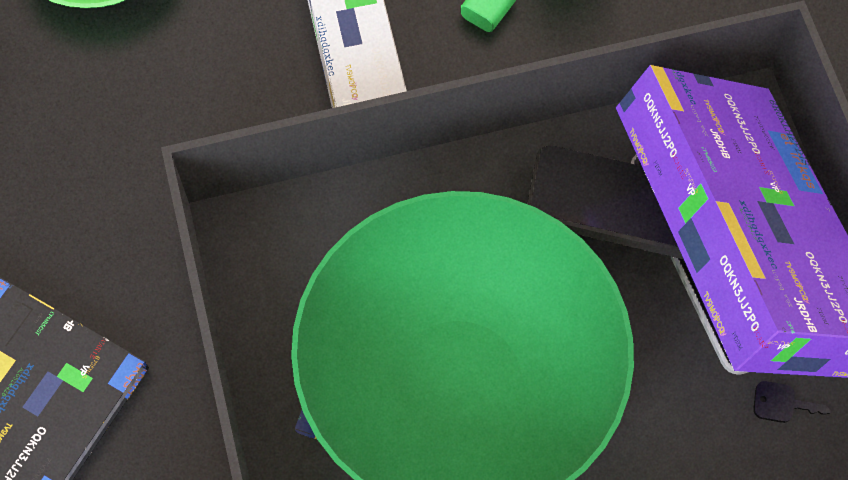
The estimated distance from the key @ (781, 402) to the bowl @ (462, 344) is 193 mm.
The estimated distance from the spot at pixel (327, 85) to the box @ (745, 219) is 292 mm.
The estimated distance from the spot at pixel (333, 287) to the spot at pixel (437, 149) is 137 mm.
